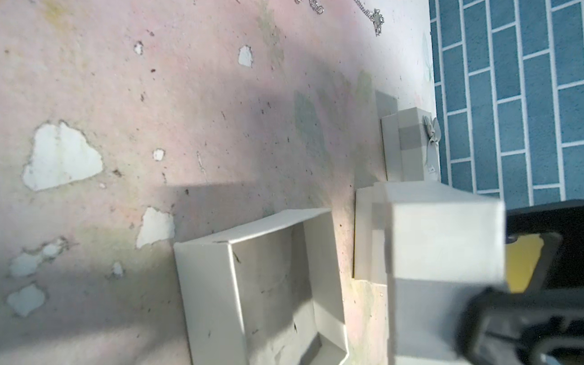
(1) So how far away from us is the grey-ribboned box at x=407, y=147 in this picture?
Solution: 12.1 inches
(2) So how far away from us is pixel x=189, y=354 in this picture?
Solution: 4.2 inches
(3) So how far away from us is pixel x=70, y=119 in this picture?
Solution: 3.3 inches
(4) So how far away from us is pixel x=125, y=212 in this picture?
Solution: 3.7 inches
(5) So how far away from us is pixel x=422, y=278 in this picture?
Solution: 3.1 inches
